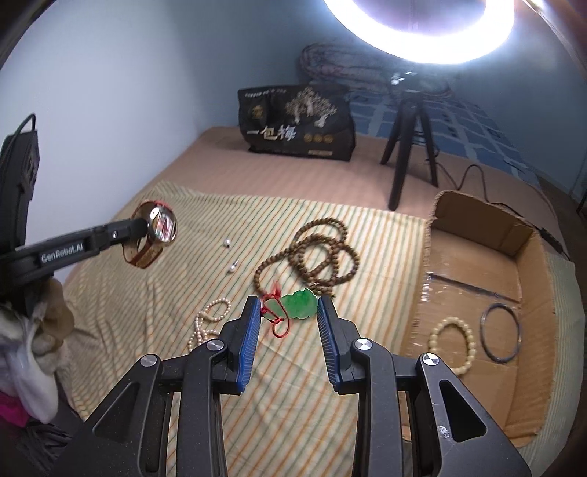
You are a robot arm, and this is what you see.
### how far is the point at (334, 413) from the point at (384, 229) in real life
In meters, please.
Approx. 0.22 meters.

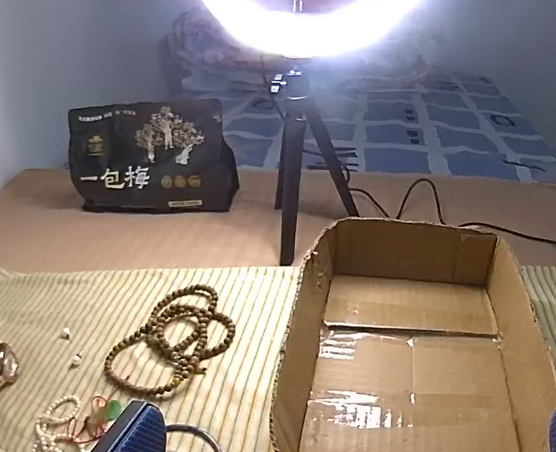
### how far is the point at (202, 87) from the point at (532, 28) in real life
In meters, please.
Approx. 1.20 meters.

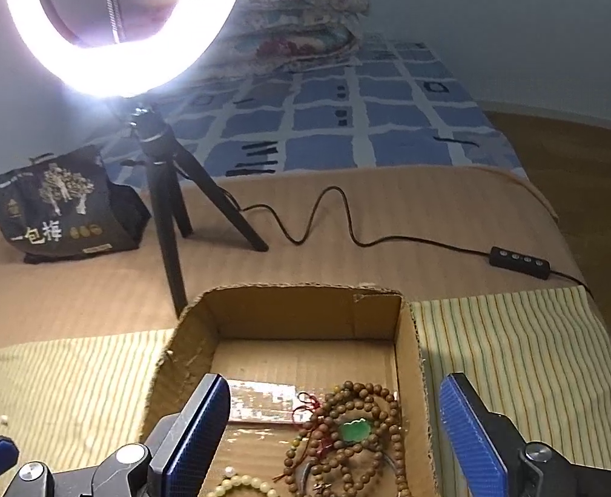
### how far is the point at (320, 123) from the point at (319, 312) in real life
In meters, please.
Approx. 0.49 meters.

